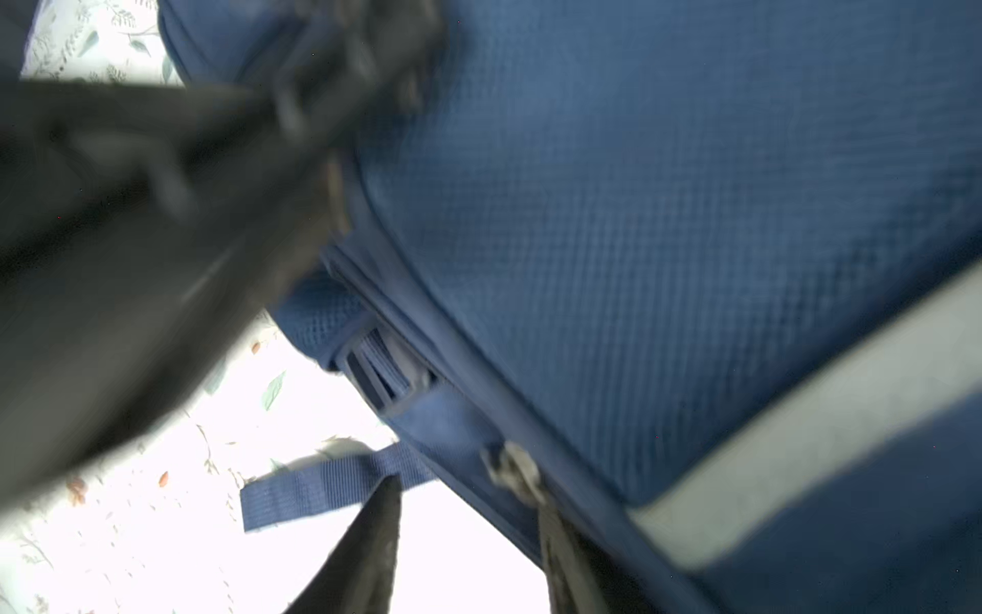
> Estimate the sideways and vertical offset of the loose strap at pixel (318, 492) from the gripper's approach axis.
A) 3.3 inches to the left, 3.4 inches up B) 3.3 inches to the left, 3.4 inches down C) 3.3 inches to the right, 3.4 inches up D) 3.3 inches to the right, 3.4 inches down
B
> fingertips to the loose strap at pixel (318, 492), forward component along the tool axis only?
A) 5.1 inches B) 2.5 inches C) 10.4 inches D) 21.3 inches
B
